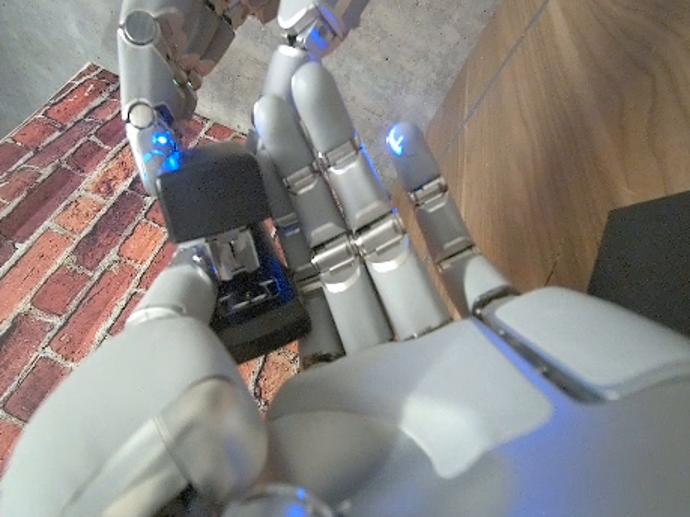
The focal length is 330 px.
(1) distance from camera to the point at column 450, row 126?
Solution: Approximately 25.6in
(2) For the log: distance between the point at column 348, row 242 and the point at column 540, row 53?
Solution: Approximately 17.3in
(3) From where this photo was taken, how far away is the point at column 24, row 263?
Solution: Approximately 21.5in
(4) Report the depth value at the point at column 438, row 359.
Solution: Approximately 2.9in
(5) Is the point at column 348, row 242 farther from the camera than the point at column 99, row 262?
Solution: No
